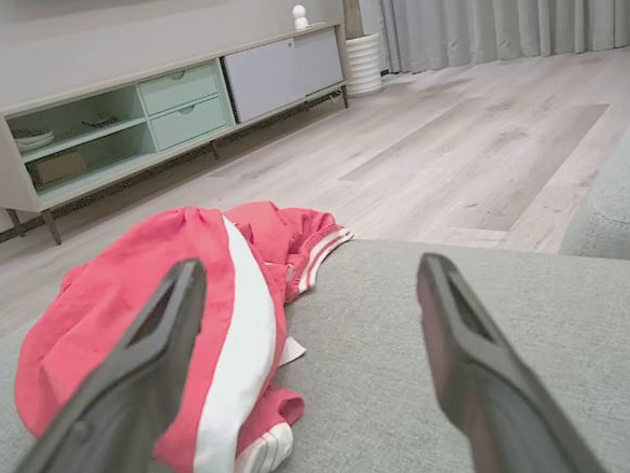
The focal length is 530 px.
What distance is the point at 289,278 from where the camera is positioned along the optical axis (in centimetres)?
42.7

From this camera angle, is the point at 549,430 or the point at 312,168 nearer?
the point at 549,430

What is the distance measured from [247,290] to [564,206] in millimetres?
1203

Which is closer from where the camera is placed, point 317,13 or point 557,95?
point 557,95

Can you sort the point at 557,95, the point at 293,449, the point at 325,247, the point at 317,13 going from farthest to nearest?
the point at 317,13
the point at 557,95
the point at 325,247
the point at 293,449

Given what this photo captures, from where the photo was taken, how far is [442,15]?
366.3 centimetres

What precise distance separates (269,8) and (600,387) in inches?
123.20

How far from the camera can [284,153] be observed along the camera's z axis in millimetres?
2440

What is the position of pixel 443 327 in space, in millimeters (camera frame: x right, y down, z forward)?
(22, 15, 90)

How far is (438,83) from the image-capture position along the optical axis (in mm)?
3233

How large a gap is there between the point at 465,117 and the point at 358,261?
2.038 m

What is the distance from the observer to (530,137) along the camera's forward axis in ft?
6.268

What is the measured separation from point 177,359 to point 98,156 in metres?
2.356

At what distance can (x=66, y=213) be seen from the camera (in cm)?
232.3

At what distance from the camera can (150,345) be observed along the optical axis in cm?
8.6

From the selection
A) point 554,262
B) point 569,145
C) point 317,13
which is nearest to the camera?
point 554,262

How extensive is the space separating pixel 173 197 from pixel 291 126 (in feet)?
3.372

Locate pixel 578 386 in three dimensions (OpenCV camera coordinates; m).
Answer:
(0.133, 0.076, 0.269)

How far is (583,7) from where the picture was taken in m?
3.160

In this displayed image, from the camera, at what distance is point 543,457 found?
0.215ft

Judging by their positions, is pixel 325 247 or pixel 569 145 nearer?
pixel 325 247

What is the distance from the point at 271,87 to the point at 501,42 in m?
1.775

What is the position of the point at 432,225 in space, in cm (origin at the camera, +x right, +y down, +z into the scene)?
(30.6, -2.8, 139.5)
